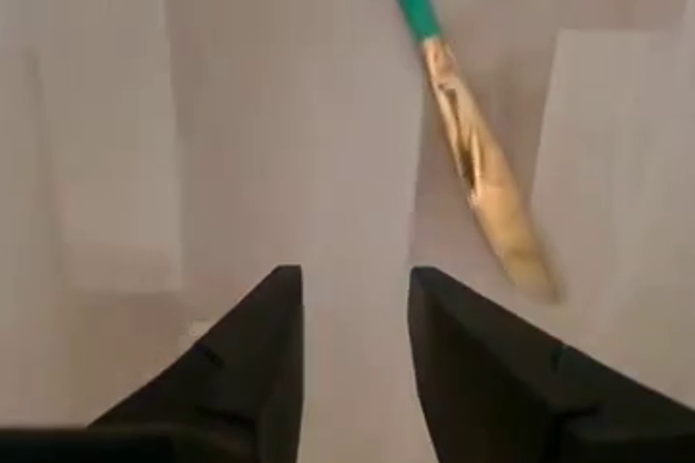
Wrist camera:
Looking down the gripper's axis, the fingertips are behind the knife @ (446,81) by 139 mm.
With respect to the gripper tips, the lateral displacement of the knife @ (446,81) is 45 mm to the right.
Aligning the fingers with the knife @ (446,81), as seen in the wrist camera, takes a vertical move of 10 mm up.
